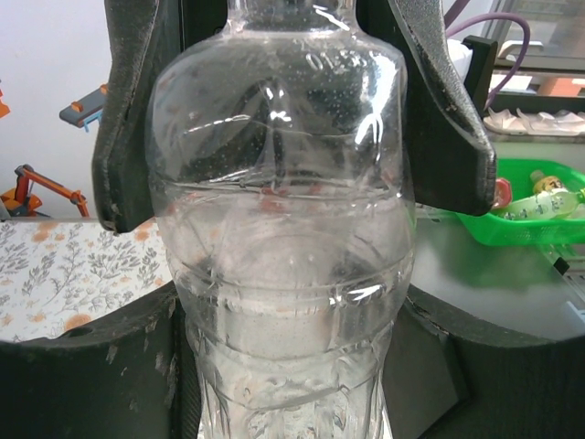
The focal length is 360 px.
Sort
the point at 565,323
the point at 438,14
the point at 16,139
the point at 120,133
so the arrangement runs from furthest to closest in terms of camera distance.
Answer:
the point at 16,139
the point at 565,323
the point at 438,14
the point at 120,133

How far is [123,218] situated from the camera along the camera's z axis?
0.216ft

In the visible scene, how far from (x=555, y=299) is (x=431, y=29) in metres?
0.812

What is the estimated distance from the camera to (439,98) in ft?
0.256

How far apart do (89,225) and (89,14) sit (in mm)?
406

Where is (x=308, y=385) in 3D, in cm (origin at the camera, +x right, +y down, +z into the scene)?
(0.6, 4.8, 10.3)

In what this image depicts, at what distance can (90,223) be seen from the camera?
0.767 m

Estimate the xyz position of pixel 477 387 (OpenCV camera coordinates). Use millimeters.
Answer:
(35, 31, 66)

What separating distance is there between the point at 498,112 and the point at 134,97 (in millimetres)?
1113

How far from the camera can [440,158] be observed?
0.263 feet

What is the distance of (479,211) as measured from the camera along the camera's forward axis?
0.232 ft

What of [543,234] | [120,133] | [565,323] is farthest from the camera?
[543,234]

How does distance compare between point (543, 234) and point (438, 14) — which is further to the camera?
point (543, 234)

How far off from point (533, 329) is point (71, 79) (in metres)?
0.960

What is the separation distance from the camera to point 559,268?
768 mm

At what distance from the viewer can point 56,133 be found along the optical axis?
714 millimetres

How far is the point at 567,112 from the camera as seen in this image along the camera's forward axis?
100.9cm

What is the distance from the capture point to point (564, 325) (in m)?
0.654

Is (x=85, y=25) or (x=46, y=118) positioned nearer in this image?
(x=85, y=25)

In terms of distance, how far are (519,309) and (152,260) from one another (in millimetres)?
713

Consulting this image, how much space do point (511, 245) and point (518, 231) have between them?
53 mm

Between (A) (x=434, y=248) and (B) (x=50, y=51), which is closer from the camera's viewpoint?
(B) (x=50, y=51)

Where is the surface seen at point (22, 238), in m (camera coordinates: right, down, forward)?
(-0.542, 0.037, 0.720)
